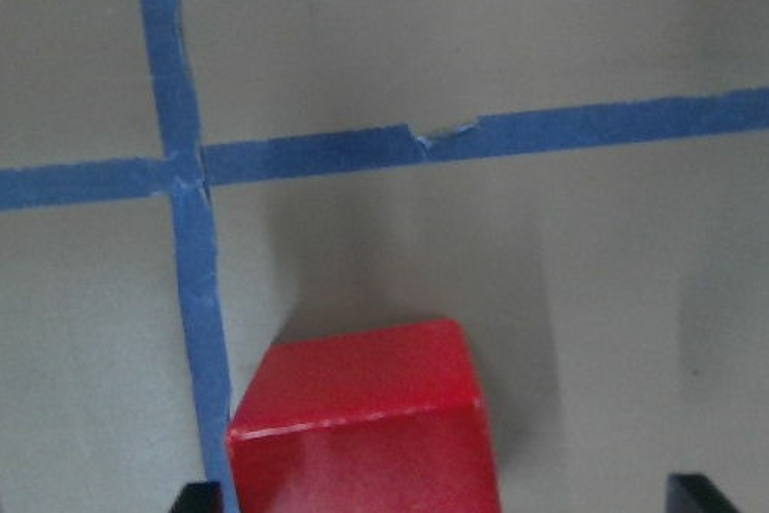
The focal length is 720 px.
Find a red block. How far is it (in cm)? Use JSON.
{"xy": [360, 438], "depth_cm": 13.5}
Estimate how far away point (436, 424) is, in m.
0.134
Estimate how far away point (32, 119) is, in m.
0.172
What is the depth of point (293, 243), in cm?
17.7
